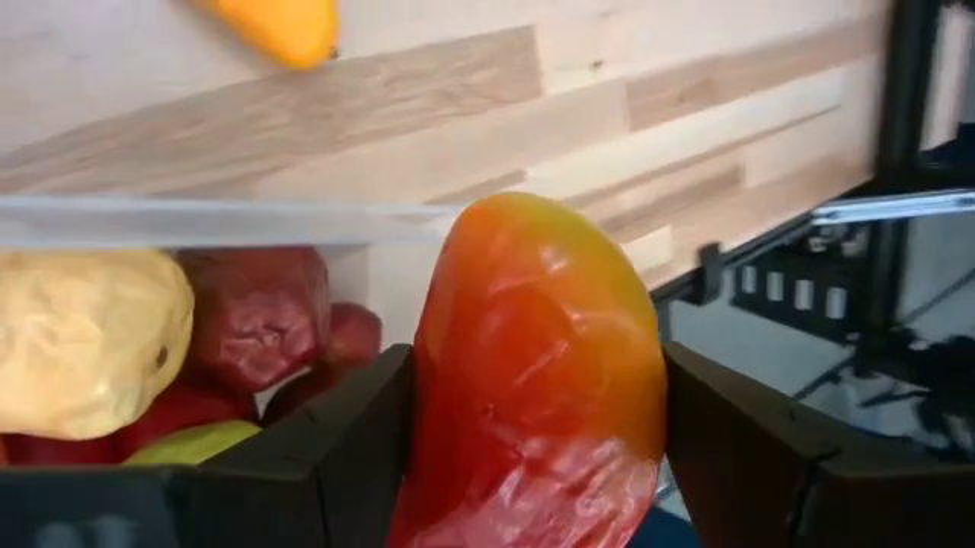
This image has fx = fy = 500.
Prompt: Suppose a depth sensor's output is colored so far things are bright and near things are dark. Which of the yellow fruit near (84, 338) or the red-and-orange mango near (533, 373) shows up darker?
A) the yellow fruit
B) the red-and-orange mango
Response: B

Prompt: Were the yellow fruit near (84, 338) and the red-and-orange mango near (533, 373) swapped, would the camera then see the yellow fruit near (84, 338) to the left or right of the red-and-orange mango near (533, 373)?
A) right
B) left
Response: A

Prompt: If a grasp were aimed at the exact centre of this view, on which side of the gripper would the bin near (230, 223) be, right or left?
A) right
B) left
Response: B

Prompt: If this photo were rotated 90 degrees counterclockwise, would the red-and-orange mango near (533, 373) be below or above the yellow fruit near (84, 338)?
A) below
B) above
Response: B

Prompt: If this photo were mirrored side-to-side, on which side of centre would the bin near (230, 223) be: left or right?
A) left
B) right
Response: B

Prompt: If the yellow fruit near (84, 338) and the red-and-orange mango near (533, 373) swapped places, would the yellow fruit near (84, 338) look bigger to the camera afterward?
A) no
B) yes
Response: B

